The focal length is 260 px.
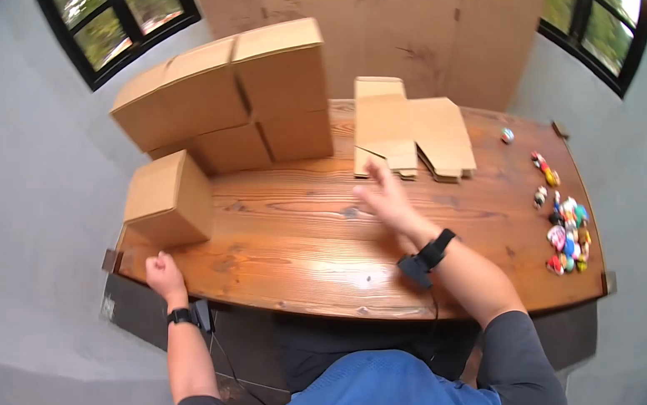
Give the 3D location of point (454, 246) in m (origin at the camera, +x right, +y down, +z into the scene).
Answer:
(0.206, 0.066, 0.359)

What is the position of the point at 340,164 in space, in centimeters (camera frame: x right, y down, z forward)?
(4.3, -9.3, 62.6)

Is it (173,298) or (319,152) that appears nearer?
(173,298)

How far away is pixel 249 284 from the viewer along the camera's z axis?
48.8 centimetres

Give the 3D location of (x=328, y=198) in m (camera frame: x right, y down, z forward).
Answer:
(0.012, -0.010, 0.574)

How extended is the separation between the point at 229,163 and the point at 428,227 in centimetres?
47.3

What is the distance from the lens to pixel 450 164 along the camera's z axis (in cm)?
53.6

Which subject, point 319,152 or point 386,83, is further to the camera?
point 386,83

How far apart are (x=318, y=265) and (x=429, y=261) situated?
21.3 cm

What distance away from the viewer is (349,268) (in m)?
0.483

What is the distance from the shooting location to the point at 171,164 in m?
0.463

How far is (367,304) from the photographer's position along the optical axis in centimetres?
44.2

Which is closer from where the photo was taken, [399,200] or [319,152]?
[399,200]

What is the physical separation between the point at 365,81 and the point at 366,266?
58.7cm

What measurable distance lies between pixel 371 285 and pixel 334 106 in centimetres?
51.2

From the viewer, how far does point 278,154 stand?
611 millimetres

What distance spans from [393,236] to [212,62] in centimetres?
48.9

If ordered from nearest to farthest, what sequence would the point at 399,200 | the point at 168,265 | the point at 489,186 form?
the point at 399,200, the point at 168,265, the point at 489,186

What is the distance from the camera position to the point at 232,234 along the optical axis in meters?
0.548

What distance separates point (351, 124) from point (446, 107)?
0.907ft

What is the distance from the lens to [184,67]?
0.396m

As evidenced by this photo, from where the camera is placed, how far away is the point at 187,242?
0.531 m

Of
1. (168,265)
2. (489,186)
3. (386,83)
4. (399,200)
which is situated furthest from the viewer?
(386,83)
